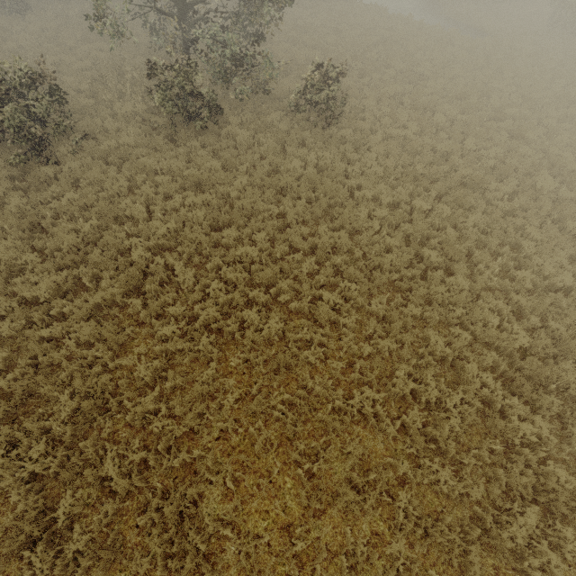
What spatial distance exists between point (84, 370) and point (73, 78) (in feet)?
51.7

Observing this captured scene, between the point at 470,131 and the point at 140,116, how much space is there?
1505cm

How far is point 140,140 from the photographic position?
11648 millimetres

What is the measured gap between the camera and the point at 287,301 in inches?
320

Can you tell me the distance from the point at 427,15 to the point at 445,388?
34519 millimetres

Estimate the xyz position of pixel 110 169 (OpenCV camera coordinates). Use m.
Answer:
(-6.56, -4.37, 10.63)

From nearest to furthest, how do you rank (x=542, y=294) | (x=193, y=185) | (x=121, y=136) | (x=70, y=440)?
(x=70, y=440) < (x=542, y=294) < (x=193, y=185) < (x=121, y=136)

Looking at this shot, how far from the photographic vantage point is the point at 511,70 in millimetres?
17766

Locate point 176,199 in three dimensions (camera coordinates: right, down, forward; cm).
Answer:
(-375, -299, 971)

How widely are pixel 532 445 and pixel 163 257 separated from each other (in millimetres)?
10137

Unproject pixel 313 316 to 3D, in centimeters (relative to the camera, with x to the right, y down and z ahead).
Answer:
(70, 78, 791)

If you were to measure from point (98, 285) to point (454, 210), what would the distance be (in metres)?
11.6

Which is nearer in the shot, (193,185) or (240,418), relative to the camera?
(240,418)

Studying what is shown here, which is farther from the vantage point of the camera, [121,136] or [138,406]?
[121,136]

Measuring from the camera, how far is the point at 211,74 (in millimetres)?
12328

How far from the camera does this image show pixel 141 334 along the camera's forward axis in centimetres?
738

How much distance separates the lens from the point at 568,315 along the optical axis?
7.96 m

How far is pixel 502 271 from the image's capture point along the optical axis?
907cm

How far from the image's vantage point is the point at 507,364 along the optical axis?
22.9ft

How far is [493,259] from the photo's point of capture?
9430mm

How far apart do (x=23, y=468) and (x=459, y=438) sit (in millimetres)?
8874

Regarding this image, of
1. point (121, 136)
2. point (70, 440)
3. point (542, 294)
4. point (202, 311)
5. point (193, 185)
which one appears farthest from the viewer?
point (121, 136)
